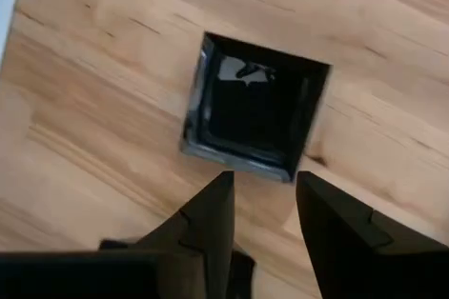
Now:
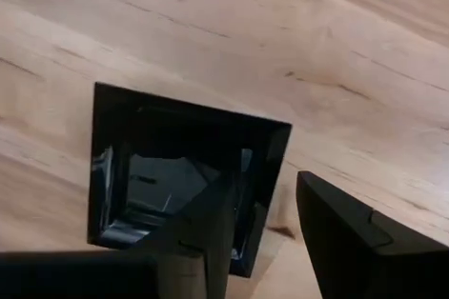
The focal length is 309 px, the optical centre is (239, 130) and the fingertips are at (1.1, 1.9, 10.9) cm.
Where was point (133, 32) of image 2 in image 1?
[228, 6]
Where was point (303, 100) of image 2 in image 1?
[341, 56]
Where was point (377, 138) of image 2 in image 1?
[393, 88]
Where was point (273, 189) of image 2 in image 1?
[310, 126]
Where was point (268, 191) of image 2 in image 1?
[307, 126]
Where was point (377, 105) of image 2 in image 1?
[394, 63]
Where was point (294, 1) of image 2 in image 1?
out of view
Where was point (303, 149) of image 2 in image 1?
[339, 95]
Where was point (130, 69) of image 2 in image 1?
[222, 30]
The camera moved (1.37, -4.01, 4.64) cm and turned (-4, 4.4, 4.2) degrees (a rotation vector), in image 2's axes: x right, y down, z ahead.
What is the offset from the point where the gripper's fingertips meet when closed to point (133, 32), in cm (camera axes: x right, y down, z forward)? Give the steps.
In image 1: (228, 6)
Lens distortion: small
With the camera's turn undone = (228, 6) rotated by (4, -4.4, -4.2) degrees = (193, -19)
Disparity in x = 193 - 133 = 60 px
Pixels from centre = 193 - 239 = -46 px
Depth = (focal length * move right - pixels from centre * move ahead) / disparity = (309 * 1.37 - (-46) * 4.64) / 60 = (423.33 - (-213.44)) / 60 = 636.77 / 60 = 10.6 cm
Right of the camera = (x - centre x) * depth / focal length = (133 - 239) * 10.6 / 309 = -3.6 cm
Down from the camera = (y - centre y) * depth / focal length = (32 - 130) * 10.6 / 309 = -3.4 cm
From the fingertips = (right, down, depth) - fingertips = (-3.6, -3.4, 10.6) - (1.1, 1.9, 10.9) = (-4.7, -5.3, -0.3) cm
Between the fingers? no
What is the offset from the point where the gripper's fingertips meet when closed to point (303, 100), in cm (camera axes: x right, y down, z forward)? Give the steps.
In image 1: (341, 56)
Lens distortion: small
With the camera's turn undone = (341, 56) rotated by (4, -4.4, -4.2) degrees = (311, 28)
Disparity in y = 28 - 100 = -72 px
Pixels from centre = 28 - 130 = -102 px
Depth = (focal length * move down - pixels from centre * move ahead) / disparity = (309 * (-4.01) - (-102) * 4.64) / (-72) = (-1239.09 - (-473.28)) / (-72) = -765.81 / (-72) = 10.6 cm
Right of the camera = (x - centre x) * depth / focal length = (303 - 239) * 10.6 / 309 = 2.2 cm
Down from the camera = (y - centre y) * depth / focal length = (100 - 130) * 10.6 / 309 = -1.0 cm
From the fingertips = (right, down, depth) - fingertips = (2.2, -1.0, 10.6) - (1.1, 1.9, 10.9) = (1.1, -2.9, -0.3) cm
Between the fingers? no
